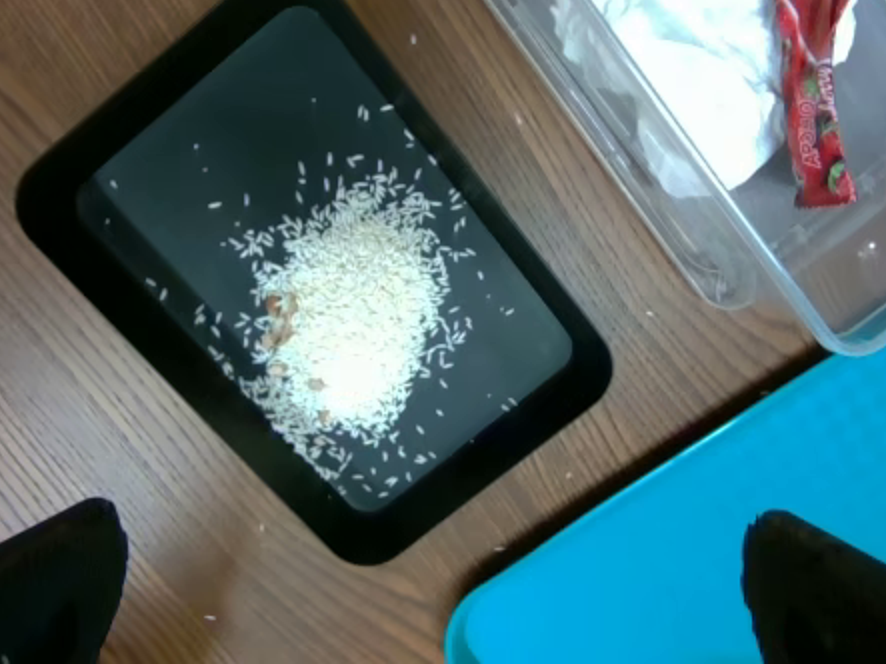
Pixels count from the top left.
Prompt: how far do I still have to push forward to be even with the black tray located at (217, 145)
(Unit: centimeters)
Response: About 27.6 centimeters.

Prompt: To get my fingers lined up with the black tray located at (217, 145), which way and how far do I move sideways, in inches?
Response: 4.7 inches left.

